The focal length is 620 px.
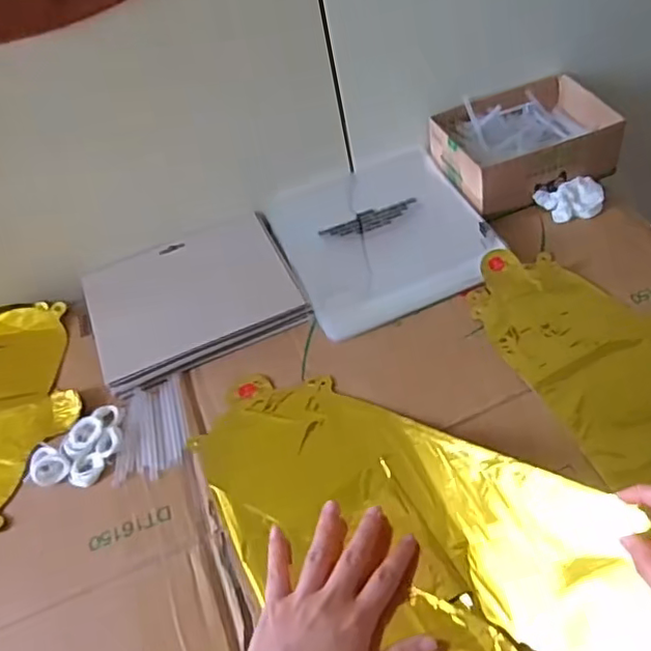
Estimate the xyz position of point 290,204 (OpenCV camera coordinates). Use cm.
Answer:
(-3.6, -13.9, 73.0)

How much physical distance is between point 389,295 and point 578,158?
268mm

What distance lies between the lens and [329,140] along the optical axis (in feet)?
2.360

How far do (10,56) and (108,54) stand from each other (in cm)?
8.1

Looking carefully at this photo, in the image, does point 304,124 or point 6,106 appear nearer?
point 6,106

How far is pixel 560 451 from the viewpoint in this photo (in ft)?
1.571

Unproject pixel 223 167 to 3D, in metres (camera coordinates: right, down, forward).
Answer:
(-0.107, -0.173, 0.707)

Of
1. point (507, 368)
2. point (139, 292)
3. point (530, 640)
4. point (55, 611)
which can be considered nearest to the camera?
point (530, 640)

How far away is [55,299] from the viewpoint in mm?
705

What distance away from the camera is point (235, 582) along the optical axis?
46.6 cm

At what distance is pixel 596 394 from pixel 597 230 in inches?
8.43

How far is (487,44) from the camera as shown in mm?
677

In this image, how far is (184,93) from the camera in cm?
67.5

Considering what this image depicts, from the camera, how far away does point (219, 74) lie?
2.226ft

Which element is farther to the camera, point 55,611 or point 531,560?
point 55,611

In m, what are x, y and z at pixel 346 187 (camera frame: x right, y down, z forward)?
(0.029, -0.163, 0.735)

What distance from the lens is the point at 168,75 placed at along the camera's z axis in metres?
0.664

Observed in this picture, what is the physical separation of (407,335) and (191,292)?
0.261 metres

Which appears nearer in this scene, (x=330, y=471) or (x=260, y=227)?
(x=330, y=471)

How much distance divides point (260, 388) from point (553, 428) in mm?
262

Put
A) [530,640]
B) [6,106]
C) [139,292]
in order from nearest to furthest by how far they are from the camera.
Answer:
[530,640]
[6,106]
[139,292]

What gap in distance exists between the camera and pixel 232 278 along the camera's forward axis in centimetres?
72.2

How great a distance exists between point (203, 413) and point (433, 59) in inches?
17.92
